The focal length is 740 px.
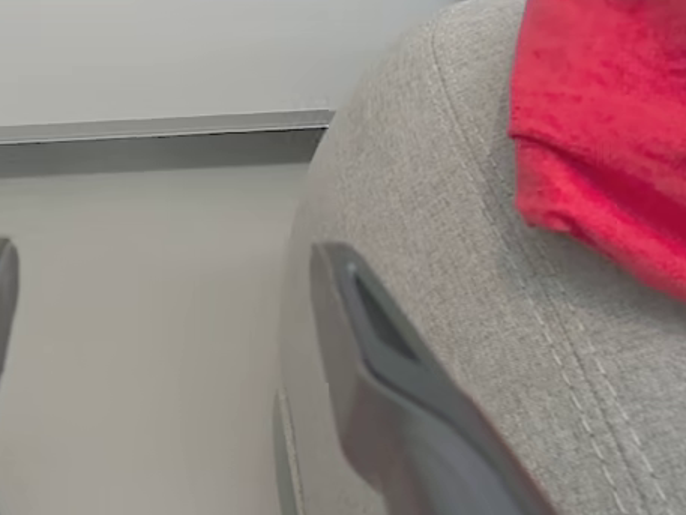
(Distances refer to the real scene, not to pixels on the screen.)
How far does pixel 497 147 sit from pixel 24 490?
392 millimetres

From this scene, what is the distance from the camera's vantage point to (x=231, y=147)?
0.734 meters

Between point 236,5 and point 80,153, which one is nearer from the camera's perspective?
point 236,5

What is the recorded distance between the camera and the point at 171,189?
68.5 centimetres

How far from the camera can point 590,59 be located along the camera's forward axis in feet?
0.722

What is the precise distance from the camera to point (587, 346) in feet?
0.706

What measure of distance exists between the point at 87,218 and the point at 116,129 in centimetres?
8.6

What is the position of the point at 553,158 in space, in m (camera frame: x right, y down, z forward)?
(0.053, -0.027, 0.215)

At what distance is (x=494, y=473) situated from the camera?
77 millimetres

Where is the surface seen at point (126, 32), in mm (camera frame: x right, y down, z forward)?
(-170, -182, 567)

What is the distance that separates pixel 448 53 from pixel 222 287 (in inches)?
13.96

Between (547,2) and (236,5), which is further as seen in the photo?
(236,5)

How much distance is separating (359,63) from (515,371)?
469 mm

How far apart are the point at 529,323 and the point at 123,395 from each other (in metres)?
0.384

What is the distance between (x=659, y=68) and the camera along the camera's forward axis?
209mm

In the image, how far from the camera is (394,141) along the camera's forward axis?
0.299 metres

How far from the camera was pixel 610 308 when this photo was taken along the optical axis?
21.7 cm

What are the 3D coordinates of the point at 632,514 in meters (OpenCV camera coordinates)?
(0.062, 0.057, 0.191)

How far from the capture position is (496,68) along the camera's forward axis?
29.0 cm

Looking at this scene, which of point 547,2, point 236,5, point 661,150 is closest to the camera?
point 661,150

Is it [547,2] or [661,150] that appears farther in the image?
[547,2]

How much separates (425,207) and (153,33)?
0.388m

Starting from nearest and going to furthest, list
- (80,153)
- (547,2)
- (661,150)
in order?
1. (661,150)
2. (547,2)
3. (80,153)
